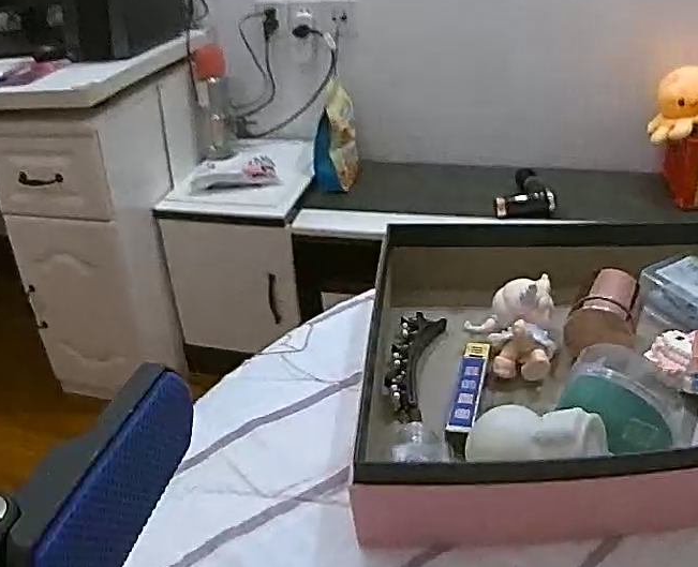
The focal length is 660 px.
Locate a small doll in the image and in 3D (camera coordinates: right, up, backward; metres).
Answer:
(521, 323), at (0.100, -0.024, -0.377)

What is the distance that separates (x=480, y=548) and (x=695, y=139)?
1.188m

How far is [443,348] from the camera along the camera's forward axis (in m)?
0.440

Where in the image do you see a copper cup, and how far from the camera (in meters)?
[603,314], 0.384 meters

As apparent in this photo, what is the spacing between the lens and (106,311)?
4.393ft

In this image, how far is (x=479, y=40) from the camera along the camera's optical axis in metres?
1.401

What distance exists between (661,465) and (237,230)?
1.142 m

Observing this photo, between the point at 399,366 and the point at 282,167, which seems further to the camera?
the point at 282,167

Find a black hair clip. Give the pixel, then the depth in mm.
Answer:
[407, 355], 420 mm

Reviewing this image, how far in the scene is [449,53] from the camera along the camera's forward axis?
4.699ft

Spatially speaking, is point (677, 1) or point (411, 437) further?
point (677, 1)

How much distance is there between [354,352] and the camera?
0.449 m

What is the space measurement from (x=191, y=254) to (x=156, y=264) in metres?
0.083

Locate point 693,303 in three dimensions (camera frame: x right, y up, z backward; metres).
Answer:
(0.227, -0.020, -0.399)

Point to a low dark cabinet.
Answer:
[582, 210]

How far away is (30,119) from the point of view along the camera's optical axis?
3.700ft

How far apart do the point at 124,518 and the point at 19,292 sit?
2068 mm

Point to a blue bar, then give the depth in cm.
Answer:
(469, 384), 37.5 cm

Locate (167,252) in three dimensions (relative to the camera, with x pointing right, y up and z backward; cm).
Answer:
(-39.5, 5.8, -140.2)

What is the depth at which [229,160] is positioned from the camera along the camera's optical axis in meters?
1.505

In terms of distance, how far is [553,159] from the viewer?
1.502 meters

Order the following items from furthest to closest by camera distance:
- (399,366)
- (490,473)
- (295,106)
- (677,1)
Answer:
(295,106), (677,1), (399,366), (490,473)
